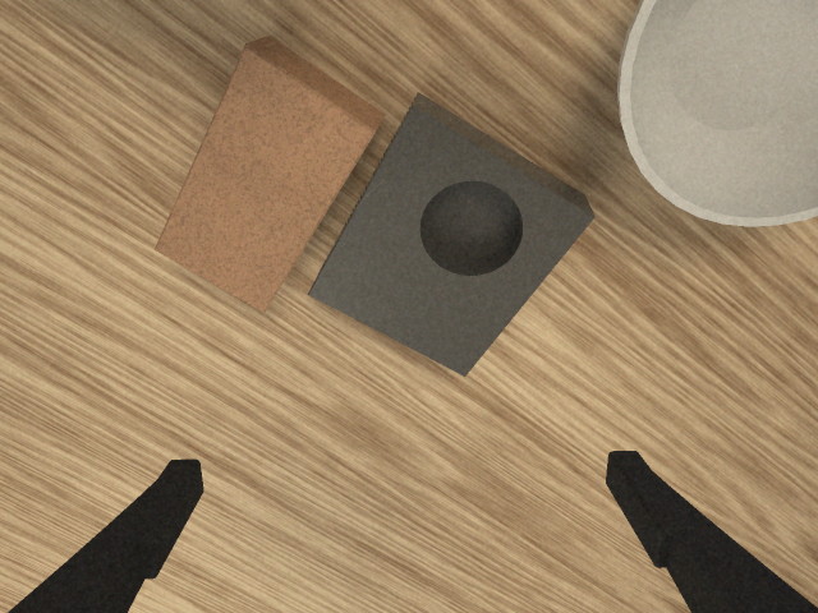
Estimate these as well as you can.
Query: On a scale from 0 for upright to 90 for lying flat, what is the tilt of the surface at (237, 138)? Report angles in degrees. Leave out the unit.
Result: 90
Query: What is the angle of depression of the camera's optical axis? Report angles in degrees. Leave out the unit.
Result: 59
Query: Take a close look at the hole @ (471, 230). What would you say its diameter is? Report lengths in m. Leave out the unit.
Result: 0.037
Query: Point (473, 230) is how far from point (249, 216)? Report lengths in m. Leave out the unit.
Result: 0.084
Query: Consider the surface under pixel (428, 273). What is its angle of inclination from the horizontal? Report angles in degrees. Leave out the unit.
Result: 0
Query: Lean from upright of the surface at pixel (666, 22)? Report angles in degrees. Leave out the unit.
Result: 49
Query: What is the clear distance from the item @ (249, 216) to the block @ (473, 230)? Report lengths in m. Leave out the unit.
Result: 0.006
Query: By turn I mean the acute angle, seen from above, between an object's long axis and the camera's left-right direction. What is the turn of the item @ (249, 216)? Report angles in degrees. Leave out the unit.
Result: 57
